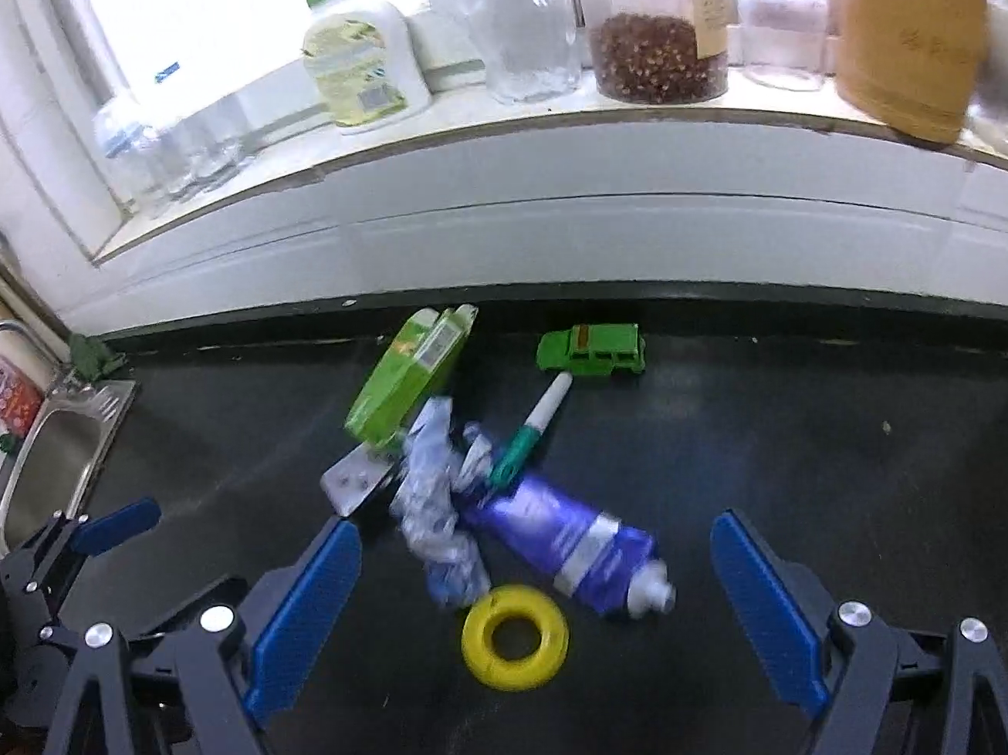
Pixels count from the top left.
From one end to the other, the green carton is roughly 11.5 cm.
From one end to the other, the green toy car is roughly 8.0 cm.
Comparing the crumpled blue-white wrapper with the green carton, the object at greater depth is the green carton.
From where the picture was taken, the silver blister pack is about 32.6 cm away.
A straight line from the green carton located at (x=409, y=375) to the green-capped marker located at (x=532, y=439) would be 9.3 cm long.
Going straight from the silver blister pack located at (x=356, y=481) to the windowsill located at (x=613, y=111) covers 30.1 cm.
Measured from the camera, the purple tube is 26.4 cm away.
